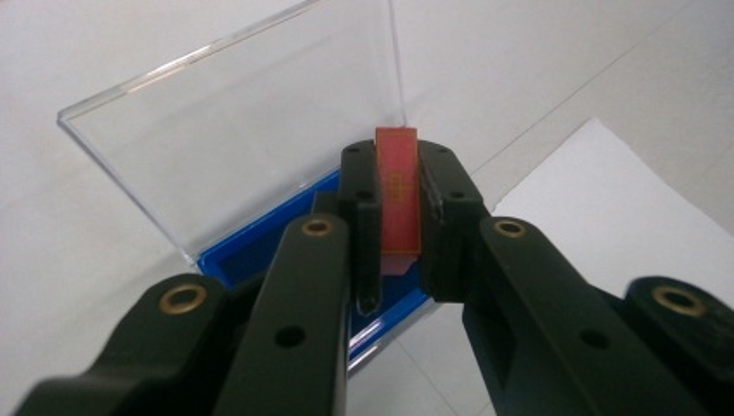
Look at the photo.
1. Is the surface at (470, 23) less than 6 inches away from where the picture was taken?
No.
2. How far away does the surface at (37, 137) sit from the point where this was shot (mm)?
217 millimetres.
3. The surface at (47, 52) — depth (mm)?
241 millimetres.
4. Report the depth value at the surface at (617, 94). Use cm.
25.5 centimetres.
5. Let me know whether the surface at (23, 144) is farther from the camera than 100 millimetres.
Yes.
